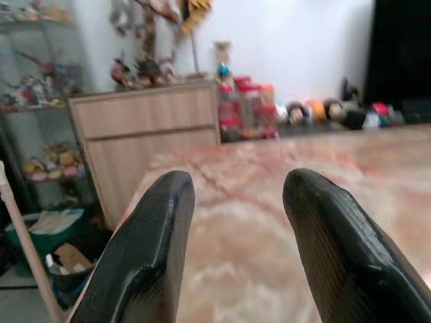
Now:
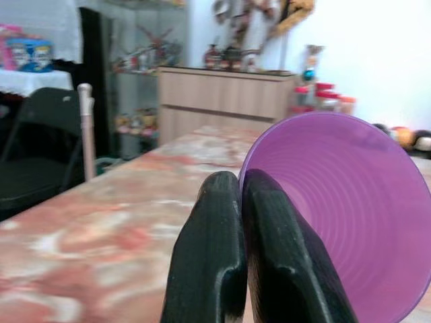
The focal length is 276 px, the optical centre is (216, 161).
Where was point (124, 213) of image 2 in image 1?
hidden
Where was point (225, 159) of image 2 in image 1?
[211, 190]
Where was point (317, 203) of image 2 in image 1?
out of view
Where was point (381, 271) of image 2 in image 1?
out of view
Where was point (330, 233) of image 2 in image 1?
out of view
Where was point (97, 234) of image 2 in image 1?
out of view
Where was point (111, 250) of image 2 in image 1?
out of view
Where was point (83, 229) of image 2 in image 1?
out of view
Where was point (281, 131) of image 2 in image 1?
moved
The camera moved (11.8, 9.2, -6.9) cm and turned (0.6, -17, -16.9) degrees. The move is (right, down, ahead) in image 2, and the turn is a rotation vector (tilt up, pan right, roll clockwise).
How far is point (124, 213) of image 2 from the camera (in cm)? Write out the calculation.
Match in image 1: hidden, so can't triangulate
Depth ≈ 39.3 cm
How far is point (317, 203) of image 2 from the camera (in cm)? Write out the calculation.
Match in image 1: out of view, so can't triangulate
Depth ≈ 14.5 cm
